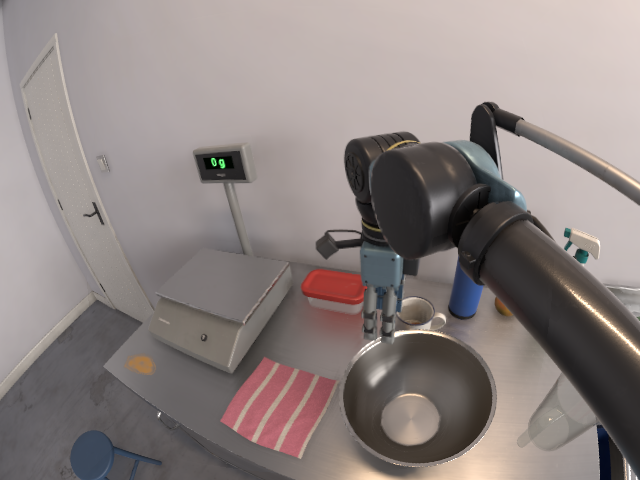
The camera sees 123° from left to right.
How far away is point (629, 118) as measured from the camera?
1.183 feet

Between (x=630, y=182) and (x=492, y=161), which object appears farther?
(x=492, y=161)

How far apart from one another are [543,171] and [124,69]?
1318mm

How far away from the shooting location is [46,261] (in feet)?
5.951

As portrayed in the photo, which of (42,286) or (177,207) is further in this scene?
(42,286)

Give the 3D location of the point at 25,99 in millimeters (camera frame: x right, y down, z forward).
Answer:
(-2060, -983, 1181)

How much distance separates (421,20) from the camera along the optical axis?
0.467 meters

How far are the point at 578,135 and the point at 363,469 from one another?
2.606ft

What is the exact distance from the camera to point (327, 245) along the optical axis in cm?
39.7

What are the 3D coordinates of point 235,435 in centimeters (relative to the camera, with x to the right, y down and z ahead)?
(-16.7, 38.6, 48.5)

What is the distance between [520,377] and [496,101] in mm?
588

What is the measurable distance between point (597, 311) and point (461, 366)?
43.6 centimetres

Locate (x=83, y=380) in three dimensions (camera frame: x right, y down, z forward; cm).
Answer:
(-172.5, 102.5, 152.2)

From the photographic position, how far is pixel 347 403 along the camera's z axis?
0.445m

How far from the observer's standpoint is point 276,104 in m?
0.693

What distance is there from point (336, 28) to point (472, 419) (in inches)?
32.05

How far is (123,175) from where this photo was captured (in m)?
1.098

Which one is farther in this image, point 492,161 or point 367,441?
point 367,441

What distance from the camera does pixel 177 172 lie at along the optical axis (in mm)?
955

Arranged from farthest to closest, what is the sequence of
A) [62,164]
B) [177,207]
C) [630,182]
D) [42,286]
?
1. [42,286]
2. [62,164]
3. [177,207]
4. [630,182]

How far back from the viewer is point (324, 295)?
2.355 feet

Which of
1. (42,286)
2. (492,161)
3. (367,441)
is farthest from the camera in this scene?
(42,286)

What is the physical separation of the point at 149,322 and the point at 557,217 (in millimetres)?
1154
